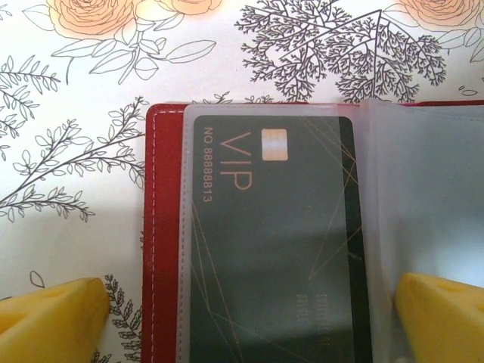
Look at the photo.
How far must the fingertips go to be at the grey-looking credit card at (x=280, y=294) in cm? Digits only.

1.0

